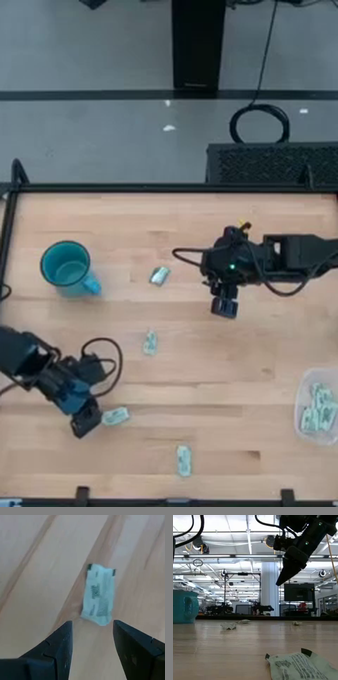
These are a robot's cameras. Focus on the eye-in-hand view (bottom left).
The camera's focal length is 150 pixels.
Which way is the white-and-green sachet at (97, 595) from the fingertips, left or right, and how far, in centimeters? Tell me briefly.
I'd say 0.8 centimetres to the right.
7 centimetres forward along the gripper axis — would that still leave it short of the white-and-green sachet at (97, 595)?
no
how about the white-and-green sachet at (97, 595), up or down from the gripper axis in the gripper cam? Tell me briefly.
Head up to aim at the white-and-green sachet at (97, 595).
